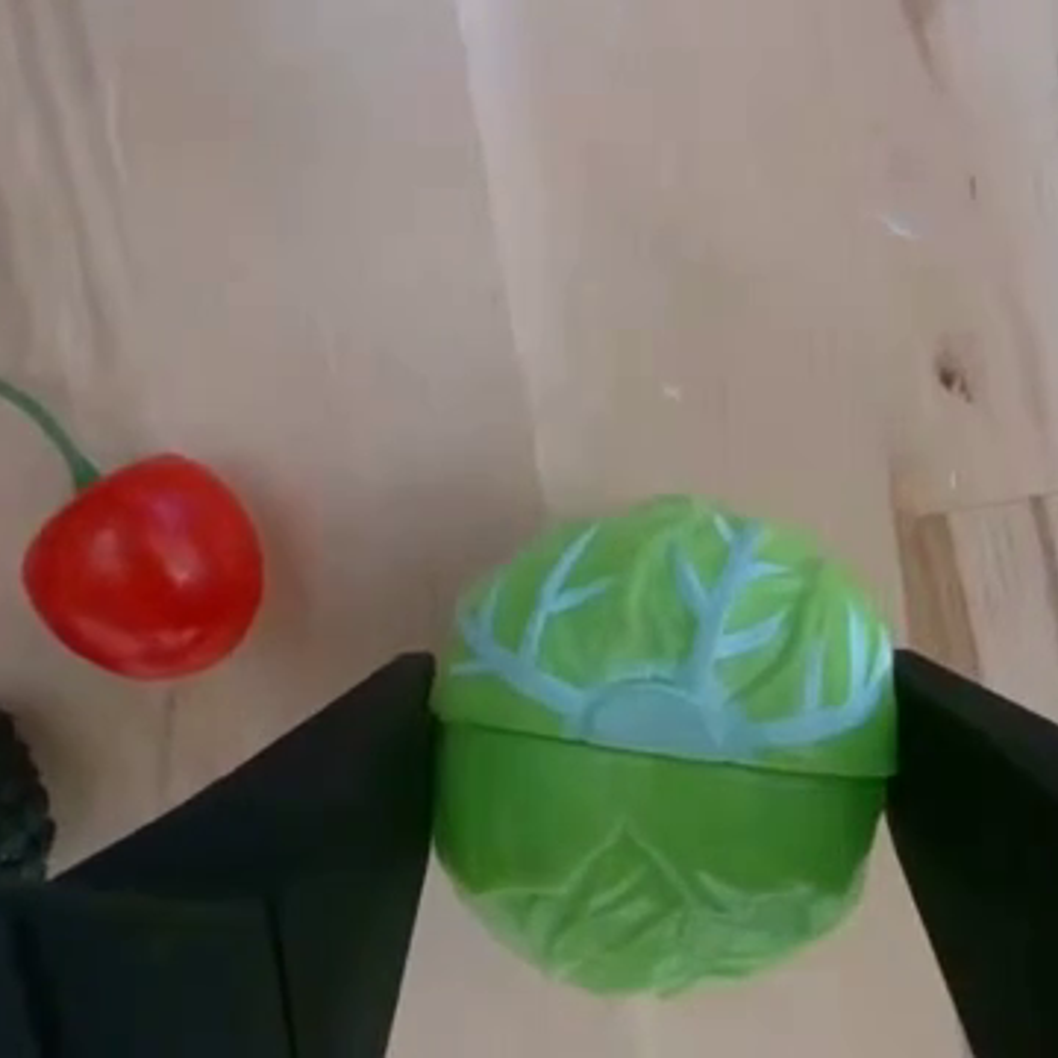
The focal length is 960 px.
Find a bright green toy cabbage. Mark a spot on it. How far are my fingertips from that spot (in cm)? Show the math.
Where the fingertips would meet: pixel (672, 698), depth ≈ 10.9 cm
Bright green toy cabbage: pixel (665, 706), depth ≈ 8.5 cm
Forward = object depth - fingertip depth = 8.5 - 10.9 = -2.4 cm
Right of the fingertips ≈ -0.3 cm
Down from the fingertips ≈ -0.3 cm
Straight-line distance = √(forward² + right² + down²) = √((-2.4)² + (-0.3)² + (-0.3)²) = 2.4 cm
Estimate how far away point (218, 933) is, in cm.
5.4
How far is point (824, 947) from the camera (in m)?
0.127
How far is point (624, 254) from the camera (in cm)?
11.8
